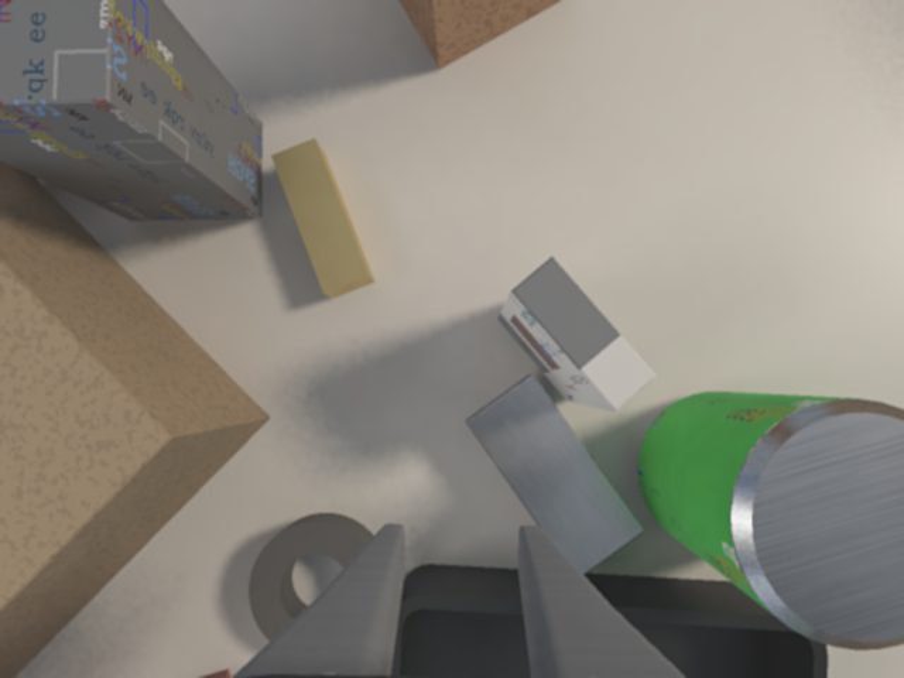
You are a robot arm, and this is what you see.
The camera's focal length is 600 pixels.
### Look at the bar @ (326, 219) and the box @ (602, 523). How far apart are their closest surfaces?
Around 80 millimetres

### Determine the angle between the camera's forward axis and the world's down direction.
Around 4°

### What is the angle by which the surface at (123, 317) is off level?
Around 90°

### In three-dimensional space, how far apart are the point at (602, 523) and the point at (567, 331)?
Around 109 millimetres

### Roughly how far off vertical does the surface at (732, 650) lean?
Around 90°

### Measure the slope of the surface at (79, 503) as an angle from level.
Around 0°

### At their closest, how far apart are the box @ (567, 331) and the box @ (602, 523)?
Around 6 millimetres

